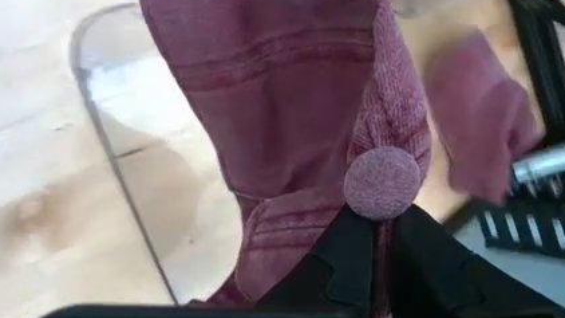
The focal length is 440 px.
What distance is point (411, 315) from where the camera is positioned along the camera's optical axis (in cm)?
6.7

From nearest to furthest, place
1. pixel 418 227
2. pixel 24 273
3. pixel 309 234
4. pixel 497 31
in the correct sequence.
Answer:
pixel 418 227
pixel 309 234
pixel 24 273
pixel 497 31

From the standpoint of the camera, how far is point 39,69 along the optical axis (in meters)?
0.327

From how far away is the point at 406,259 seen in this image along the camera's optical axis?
0.236ft

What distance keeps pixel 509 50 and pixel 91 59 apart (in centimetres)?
56.5

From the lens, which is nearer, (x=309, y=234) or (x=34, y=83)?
(x=309, y=234)

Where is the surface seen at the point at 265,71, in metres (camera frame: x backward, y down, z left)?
(-0.141, -0.028, 0.005)

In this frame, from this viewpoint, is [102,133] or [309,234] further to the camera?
[102,133]

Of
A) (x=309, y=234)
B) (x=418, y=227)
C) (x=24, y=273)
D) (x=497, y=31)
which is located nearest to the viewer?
(x=418, y=227)

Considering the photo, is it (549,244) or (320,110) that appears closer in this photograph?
(320,110)

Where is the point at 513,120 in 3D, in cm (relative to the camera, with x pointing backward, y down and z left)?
(-49.6, -4.7, -27.8)

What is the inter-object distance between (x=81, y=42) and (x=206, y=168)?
0.139 m

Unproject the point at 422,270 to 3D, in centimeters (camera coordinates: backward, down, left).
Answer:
(-6.6, 1.7, -2.2)

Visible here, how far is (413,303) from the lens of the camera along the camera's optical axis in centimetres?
6.6

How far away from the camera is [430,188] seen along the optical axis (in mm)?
517

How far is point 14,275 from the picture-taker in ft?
1.044

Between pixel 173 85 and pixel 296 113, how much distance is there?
0.831ft

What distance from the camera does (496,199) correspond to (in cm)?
47.6

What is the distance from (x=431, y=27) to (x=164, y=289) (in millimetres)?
429

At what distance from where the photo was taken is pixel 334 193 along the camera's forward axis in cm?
12.3

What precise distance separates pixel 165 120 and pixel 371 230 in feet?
1.016

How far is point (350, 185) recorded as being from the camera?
0.091 m

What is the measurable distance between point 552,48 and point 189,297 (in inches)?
25.11
